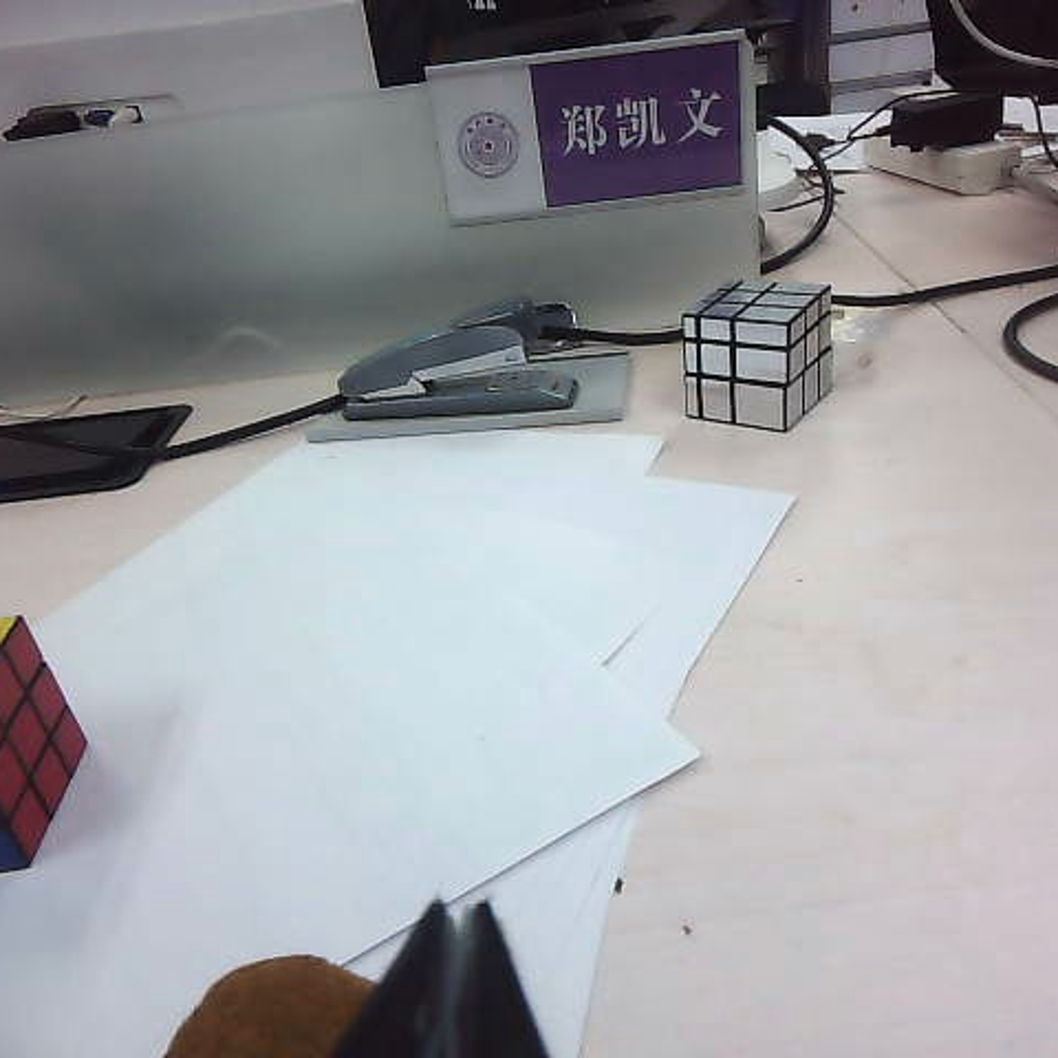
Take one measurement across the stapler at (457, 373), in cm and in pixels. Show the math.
Physical size ≈ 5.1 cm
Edges: (454, 320), (460, 412)
Size in pixels = sqrt((460 - 454)^2 + (412 - 320)^2) = 92 px
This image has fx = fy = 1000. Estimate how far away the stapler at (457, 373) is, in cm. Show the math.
Distance from the camera = focal length * physical size / size in pixels = 1000 * 5.1 / 92 = 55.4 cm
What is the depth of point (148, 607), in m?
0.44
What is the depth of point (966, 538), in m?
0.40
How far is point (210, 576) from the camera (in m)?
0.45
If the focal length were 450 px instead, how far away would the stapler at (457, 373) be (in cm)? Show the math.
Distance from the camera = focal length * physical size / size in pixels = 450 * 5.1 / 92 = 24.9 cm
